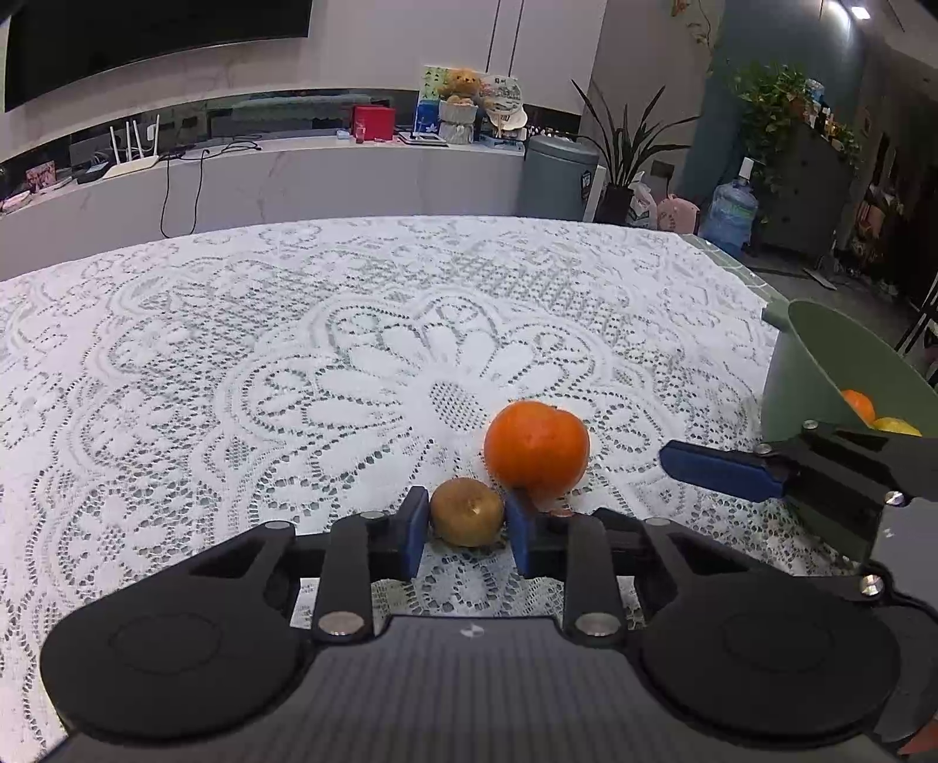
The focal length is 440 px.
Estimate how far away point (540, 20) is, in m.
1.29
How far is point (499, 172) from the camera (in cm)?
145.4
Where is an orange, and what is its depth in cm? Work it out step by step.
Location: (535, 449)
Edges: (486, 432), (585, 466)
Size in the image = sqrt((585 - 486)**2 + (466 - 432)**2) = 105 px
Actual size ~ 4.3 cm
Distance from the camera = focal length * actual size / size in the image = 440 * 4.3 / 105 = 18.0 cm
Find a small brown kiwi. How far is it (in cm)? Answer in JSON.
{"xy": [467, 512], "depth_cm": 14.6}
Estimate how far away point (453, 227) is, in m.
0.43
